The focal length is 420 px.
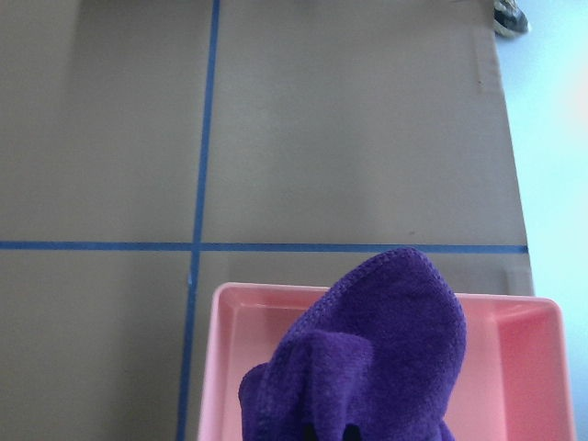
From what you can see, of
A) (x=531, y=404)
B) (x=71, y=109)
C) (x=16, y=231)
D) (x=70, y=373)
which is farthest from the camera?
(x=71, y=109)

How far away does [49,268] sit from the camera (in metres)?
0.485

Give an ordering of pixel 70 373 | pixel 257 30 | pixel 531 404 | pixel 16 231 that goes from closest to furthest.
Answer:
pixel 531 404, pixel 70 373, pixel 16 231, pixel 257 30

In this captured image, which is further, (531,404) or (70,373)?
(70,373)

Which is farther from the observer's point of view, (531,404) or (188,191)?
(188,191)

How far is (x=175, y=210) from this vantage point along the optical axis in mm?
512

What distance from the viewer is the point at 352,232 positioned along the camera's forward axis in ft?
1.686

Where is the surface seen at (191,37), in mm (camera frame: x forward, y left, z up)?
(584, 143, 251)

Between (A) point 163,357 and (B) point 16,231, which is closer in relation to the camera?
(A) point 163,357

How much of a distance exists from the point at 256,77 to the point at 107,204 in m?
0.252

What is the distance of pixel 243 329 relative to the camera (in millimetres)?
472

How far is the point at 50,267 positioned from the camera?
48.6cm

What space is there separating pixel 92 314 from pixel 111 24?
0.393 meters

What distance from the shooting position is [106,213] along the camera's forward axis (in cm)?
50.7

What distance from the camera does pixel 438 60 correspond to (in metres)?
0.589

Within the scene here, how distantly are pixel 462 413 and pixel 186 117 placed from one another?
1.569ft

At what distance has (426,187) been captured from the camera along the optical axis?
1.755ft

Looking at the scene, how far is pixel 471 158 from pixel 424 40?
0.605 ft

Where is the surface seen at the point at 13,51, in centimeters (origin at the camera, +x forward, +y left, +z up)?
(56.7, 37.8, 22.4)

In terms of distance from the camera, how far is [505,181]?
542 millimetres

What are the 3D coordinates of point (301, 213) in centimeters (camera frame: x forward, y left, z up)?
(51.8, -0.8, 0.7)

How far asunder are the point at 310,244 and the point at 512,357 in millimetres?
252

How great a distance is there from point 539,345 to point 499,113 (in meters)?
0.307
